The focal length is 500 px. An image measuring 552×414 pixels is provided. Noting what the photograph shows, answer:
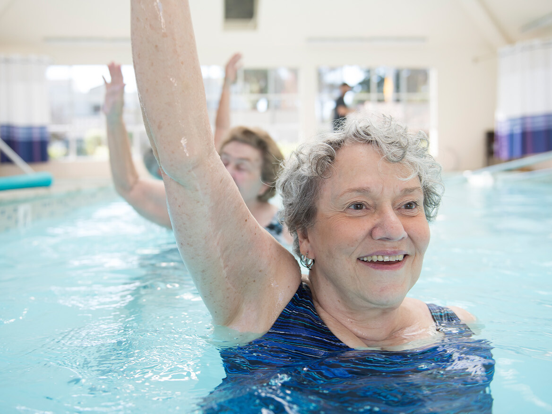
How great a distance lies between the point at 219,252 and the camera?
1176mm

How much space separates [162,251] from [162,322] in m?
1.30

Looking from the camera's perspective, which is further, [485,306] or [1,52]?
[1,52]

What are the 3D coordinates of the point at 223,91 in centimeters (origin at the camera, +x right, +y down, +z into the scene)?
(-34, -75, 321)

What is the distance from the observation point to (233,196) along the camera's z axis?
116 centimetres

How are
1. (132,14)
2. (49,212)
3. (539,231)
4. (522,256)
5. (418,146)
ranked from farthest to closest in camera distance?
1. (49,212)
2. (539,231)
3. (522,256)
4. (418,146)
5. (132,14)

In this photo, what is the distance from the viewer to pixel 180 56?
1.00 m

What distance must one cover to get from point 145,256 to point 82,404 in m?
1.90

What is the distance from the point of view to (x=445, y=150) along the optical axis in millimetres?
13145

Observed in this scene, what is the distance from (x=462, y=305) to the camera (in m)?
2.26

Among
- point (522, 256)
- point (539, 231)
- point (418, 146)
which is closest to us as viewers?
point (418, 146)

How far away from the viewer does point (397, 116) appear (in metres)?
1.47

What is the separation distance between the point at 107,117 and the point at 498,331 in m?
1.94

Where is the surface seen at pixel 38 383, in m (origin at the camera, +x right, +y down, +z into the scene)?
(-0.63, 0.47, 1.31)

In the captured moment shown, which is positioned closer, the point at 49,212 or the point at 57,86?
the point at 49,212

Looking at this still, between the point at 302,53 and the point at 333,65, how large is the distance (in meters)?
0.87

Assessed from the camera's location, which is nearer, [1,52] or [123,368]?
[123,368]

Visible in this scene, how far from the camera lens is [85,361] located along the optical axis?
4.80ft

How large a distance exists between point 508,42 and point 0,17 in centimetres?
1198

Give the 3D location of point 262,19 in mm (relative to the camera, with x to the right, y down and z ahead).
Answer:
(-314, -4321, 11434)

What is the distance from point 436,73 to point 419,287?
11722mm

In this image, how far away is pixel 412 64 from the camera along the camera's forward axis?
12921mm

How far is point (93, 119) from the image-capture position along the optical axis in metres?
12.5
